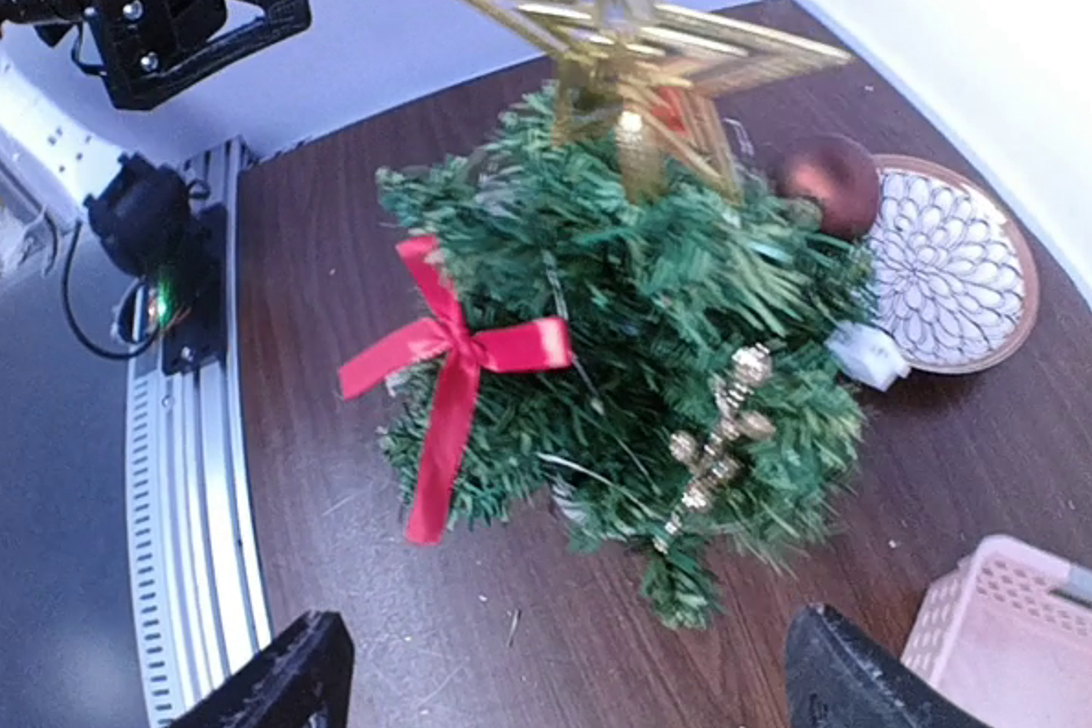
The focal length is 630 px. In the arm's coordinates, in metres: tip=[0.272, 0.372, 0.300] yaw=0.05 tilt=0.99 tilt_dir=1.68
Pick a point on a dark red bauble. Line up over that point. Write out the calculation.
Dark red bauble: at (830, 170)
Where the gripper would land: (619, 669)
Gap right in the image ≈ 0.095 m
Gap up in the image ≈ 0.157 m
Image right, in the arm's axes = (cos(yaw), sin(yaw)) = (cos(0.05), sin(0.05)) = (0.999, 0.050)
Image up, in the arm's axes = (-sin(yaw), cos(yaw)) = (-0.050, 0.999)
Move = gap right × image right + gap up × image up = 0.095 × (0.999, 0.050) + 0.157 × (-0.050, 0.999) = (0.087, 0.162) m
Target = tip + move = (0.272, 0.372) + (0.087, 0.162) = (0.359, 0.534) m
Distance to move = √(0.087² + 0.162²) = 0.184 m
Already lined up (within 0.02 m)? 0.184 ≥ 0.02, so no
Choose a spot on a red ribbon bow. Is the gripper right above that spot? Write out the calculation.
Red ribbon bow: at (535, 344)
Where the gripper would land: (619, 669)
Gap right in the image ≈ -0.013 m
Gap up in the image ≈ 0.086 m
Image right, in the arm's axes = (cos(yaw), sin(yaw)) = (cos(0.05), sin(0.05)) = (0.999, 0.050)
Image up, in the arm's axes = (-sin(yaw), cos(yaw)) = (-0.050, 0.999)
Move = gap right × image right + gap up × image up = -0.013 × (0.999, 0.050) + 0.086 × (-0.050, 0.999) = (-0.017, 0.085) m
Target = tip + move = (0.272, 0.372) + (-0.017, 0.085) = (0.255, 0.457) m
Distance to move = √((-0.017)² + 0.085²) = 0.087 m
Lined up (within 0.02 m)? 0.087 ≥ 0.02, so no
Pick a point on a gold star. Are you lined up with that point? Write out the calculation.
Gold star: at (646, 63)
Where the gripper would land: (619, 669)
Gap right in the image ≈ 0.021 m
Gap up in the image ≈ 0.108 m
Image right, in the arm's axes = (cos(yaw), sin(yaw)) = (cos(0.05), sin(0.05)) = (0.999, 0.050)
Image up, in the arm's axes = (-sin(yaw), cos(yaw)) = (-0.050, 0.999)
Move = gap right × image right + gap up × image up = 0.021 × (0.999, 0.050) + 0.108 × (-0.050, 0.999) = (0.016, 0.109) m
Target = tip + move = (0.272, 0.372) + (0.016, 0.109) = (0.288, 0.481) m
Distance to move = √(0.016² + 0.109²) = 0.110 m
Lined up (within 0.02 m)? 0.110 ≥ 0.02, so no
